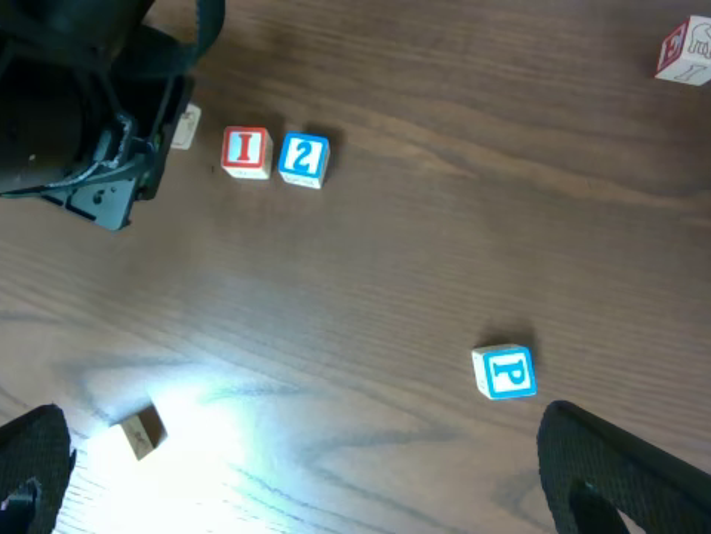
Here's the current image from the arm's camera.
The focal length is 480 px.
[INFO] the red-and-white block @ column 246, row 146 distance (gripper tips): 10.8 inches
